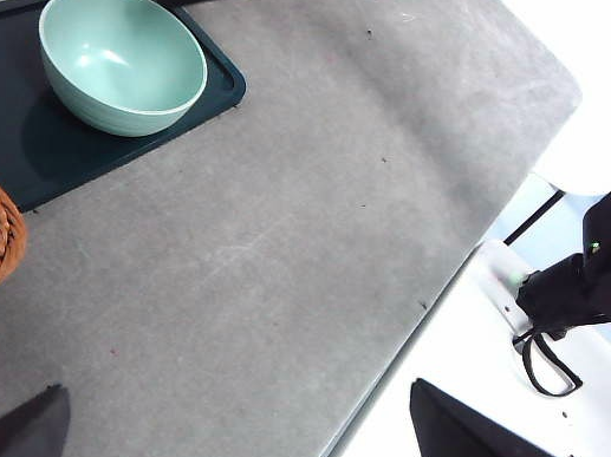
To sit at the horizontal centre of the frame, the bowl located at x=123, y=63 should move right.
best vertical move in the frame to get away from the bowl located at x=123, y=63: down
